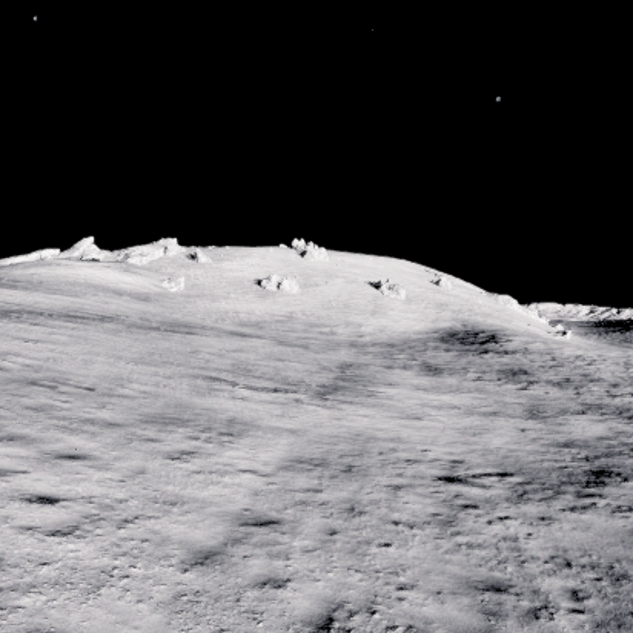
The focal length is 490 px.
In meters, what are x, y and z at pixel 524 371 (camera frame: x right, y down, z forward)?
(16.94, 4.45, 44.17)

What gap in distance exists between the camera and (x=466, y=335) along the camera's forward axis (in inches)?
2930

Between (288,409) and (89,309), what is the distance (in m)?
25.4

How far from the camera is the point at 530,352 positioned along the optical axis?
57531 mm

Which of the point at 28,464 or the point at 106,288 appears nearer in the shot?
the point at 28,464

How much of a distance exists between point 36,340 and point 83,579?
16.4 meters

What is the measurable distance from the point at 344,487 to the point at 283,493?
180 cm

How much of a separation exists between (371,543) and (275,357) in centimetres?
2342

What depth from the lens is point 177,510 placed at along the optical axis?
9200 millimetres

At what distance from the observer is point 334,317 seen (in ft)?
255

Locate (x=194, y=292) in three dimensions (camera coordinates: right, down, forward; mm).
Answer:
(-19704, -3728, 76170)

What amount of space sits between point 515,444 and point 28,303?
1237 inches

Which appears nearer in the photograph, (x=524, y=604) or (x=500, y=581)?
(x=524, y=604)

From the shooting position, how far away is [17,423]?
36.1 feet

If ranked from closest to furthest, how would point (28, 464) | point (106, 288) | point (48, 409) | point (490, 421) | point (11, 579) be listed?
point (11, 579) < point (28, 464) < point (48, 409) < point (490, 421) < point (106, 288)

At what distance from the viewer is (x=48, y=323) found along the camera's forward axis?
2522cm

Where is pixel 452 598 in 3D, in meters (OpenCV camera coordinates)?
(2.05, 4.42, 8.40)

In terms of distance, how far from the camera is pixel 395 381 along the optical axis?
31.3 meters

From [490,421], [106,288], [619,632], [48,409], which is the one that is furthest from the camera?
[106,288]

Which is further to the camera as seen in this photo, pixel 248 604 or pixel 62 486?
pixel 62 486

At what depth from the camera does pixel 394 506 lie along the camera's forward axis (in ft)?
38.7

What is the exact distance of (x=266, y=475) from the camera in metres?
12.1

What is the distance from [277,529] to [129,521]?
274 cm
